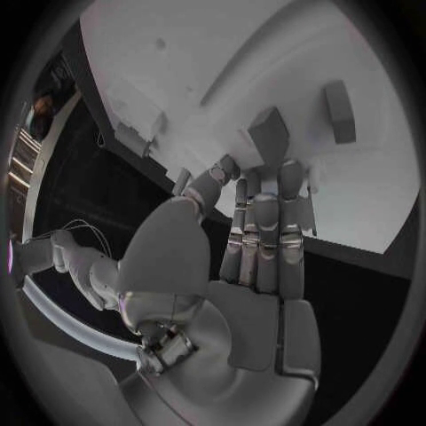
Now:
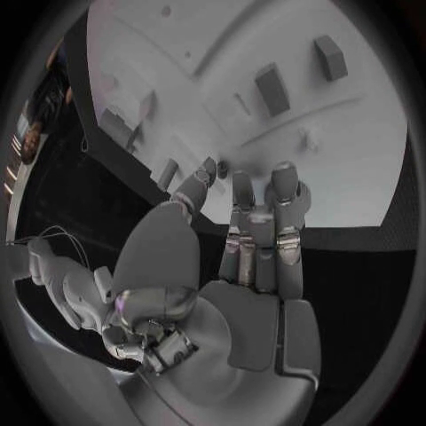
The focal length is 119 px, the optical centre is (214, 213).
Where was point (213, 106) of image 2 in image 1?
[220, 133]
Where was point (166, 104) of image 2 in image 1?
[176, 123]
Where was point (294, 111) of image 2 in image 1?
[299, 149]
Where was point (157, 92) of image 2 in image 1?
[167, 114]
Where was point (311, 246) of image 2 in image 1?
[316, 251]
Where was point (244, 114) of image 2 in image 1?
[250, 144]
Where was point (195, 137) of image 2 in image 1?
[206, 153]
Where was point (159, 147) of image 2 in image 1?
[173, 155]
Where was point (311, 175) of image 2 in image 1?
[316, 200]
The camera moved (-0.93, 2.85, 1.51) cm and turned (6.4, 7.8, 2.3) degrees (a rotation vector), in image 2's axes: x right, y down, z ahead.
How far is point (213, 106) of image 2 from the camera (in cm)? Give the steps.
Same point in image 1: (220, 133)
Lens distortion: too large to triangulate
Depth ≈ 8.8 cm
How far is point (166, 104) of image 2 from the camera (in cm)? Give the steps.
Same point in image 1: (176, 123)
Lens distortion: too large to triangulate
Depth ≈ 10.2 cm
